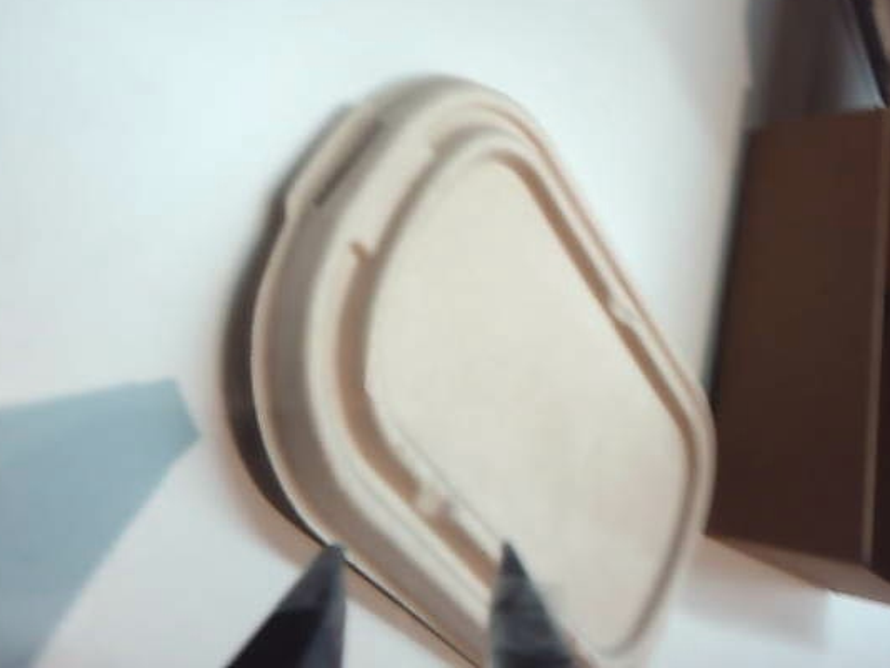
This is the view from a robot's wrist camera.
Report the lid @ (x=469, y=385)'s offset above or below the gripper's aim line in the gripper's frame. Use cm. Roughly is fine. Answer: down by 3 centimetres
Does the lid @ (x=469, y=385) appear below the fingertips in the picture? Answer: no
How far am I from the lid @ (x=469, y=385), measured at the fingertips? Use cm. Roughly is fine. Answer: 9 centimetres
